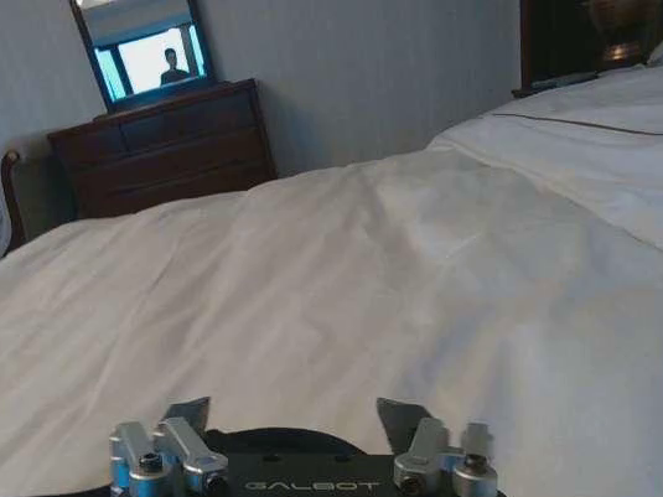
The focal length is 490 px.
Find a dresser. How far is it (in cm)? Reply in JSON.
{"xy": [193, 145], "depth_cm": 258.2}
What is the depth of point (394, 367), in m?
0.39
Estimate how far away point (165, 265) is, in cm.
76.4
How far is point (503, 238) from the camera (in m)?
0.54
